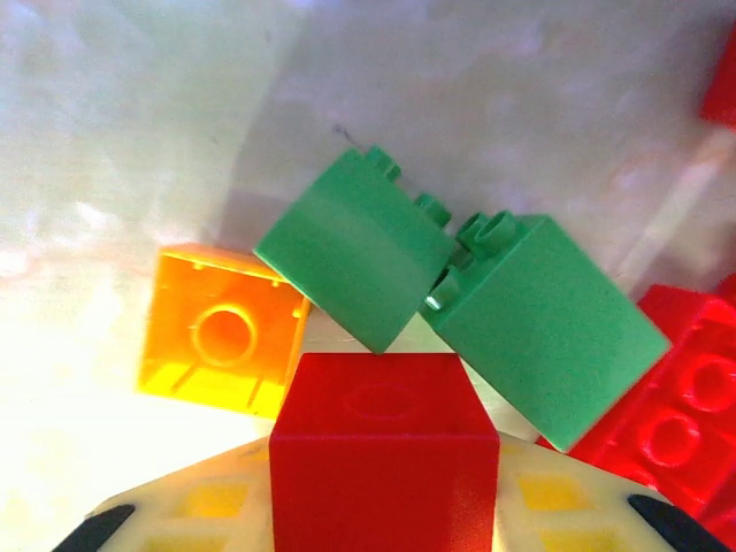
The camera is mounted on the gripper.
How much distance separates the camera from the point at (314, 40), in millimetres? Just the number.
107

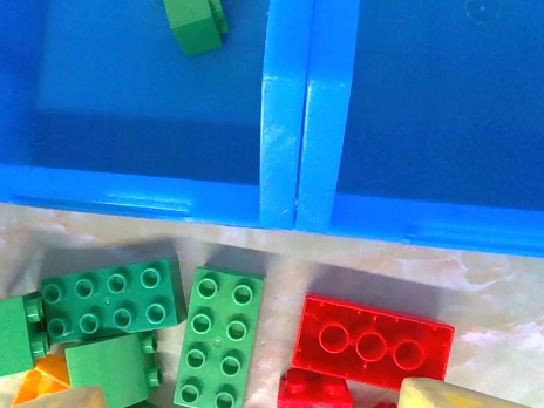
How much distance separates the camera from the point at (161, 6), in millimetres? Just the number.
231

